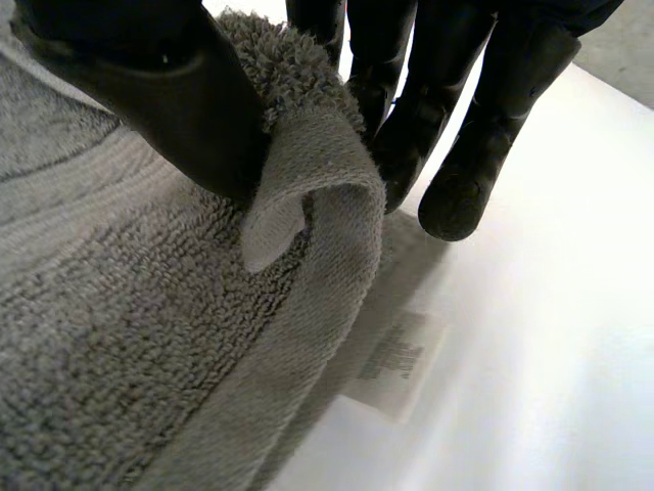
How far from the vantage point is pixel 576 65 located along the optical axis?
0.471m

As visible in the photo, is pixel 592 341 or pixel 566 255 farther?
pixel 566 255

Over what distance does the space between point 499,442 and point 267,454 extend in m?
0.094

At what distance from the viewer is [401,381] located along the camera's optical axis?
151mm

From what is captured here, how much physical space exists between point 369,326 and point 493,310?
65 mm

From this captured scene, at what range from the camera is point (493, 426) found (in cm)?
15.1

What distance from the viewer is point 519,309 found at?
192 mm

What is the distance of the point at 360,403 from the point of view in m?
0.141

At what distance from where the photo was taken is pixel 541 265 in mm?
216

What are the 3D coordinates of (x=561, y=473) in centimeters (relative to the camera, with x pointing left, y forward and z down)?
(-8.9, 14.9, 8.7)

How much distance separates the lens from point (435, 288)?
0.601 ft

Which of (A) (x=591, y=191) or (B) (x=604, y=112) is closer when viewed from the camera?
(A) (x=591, y=191)

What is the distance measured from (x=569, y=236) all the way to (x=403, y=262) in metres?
0.125

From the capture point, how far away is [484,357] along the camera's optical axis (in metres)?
0.169

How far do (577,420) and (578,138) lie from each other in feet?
0.860

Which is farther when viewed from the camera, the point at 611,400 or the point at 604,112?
the point at 604,112

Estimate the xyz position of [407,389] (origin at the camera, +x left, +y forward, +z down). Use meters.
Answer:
(-0.031, 0.150, 0.055)

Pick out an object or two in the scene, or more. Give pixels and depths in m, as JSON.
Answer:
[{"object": "small label", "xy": [393, 358], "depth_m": 0.156}]
